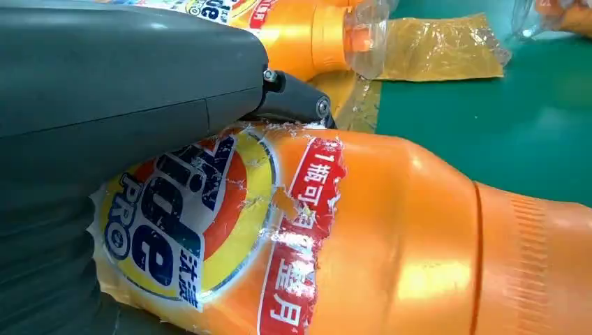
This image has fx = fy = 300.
Q: In this picture, how far from the camera is the surface at column 481, row 177? Tell me briefly.
A: Estimated at 186 mm.
Q: In this picture, how far from the camera is the surface at column 387, row 65? Tell me briefly.
A: Estimated at 285 mm.
Q: In this picture, how far from the camera is the surface at column 349, row 84? Tell me briefly.
A: Estimated at 277 mm.
Q: Measure the straight-line distance from the surface at column 387, row 65 to the surface at column 481, row 177. Tell me briefly.
A: Just about 147 mm.
